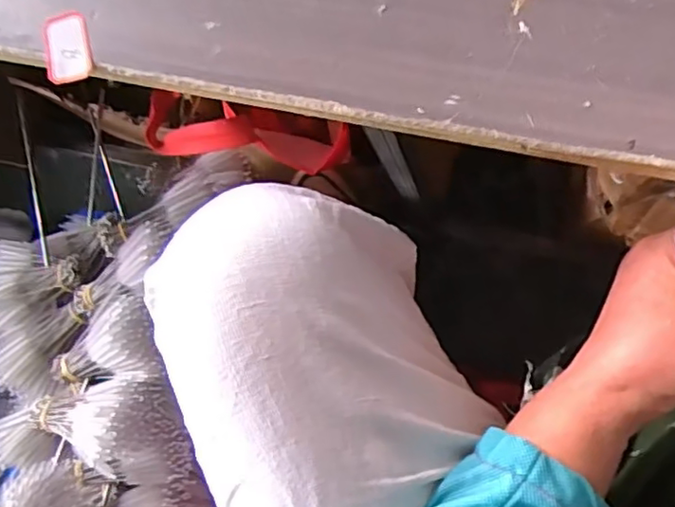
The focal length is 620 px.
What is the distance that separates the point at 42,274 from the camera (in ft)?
2.132

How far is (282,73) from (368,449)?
6.97 inches

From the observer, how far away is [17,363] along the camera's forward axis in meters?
0.654

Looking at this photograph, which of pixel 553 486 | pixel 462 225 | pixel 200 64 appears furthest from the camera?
pixel 462 225

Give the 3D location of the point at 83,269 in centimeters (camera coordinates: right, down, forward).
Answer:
(-26.2, 1.7, 64.5)

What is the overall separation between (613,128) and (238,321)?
0.590 ft

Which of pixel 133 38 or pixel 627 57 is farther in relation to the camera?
pixel 133 38

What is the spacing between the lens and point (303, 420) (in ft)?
0.858

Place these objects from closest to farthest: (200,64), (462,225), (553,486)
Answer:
1. (553,486)
2. (200,64)
3. (462,225)

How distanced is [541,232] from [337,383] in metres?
0.716

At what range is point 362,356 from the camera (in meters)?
0.271

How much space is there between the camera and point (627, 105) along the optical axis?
26.5 cm

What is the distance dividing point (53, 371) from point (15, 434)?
0.101 meters

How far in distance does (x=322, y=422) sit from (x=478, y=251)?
25.52 inches

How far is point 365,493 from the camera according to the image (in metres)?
0.270

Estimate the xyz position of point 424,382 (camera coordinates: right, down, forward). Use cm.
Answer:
(4.1, 6.1, 28.7)

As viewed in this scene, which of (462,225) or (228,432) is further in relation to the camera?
(462,225)

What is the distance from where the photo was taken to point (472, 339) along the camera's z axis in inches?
34.12

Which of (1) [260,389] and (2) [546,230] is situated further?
(2) [546,230]

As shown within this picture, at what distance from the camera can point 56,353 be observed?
646 mm

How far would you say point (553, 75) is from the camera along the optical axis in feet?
0.892

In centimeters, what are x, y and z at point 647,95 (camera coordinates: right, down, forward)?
(13.2, -6.7, 26.3)

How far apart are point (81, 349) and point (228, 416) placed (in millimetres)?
387
